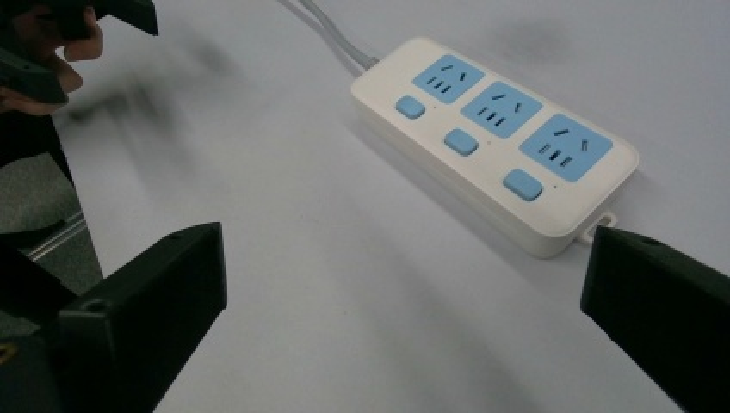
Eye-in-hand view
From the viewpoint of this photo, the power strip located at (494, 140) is 20.6 cm away.
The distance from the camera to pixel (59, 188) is 134.9 cm.
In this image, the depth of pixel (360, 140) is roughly 26.6 cm.
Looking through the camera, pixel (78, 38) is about 28.4 cm away.
